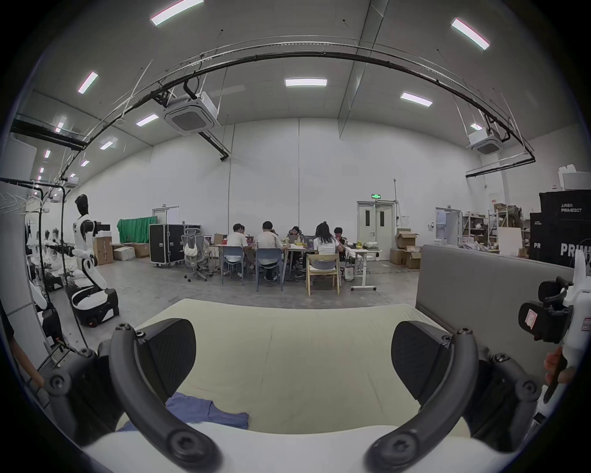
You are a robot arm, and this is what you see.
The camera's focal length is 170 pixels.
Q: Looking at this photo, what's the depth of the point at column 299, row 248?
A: 11.9 ft
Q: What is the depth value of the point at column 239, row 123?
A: 19.6 ft
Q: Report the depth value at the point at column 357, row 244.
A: 10.8 ft
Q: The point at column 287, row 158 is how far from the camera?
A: 19.6 ft
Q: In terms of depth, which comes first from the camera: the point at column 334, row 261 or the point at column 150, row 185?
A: the point at column 334, row 261
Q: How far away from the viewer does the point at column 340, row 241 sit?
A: 13.9 ft
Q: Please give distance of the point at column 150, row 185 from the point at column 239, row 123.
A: 16.9 ft
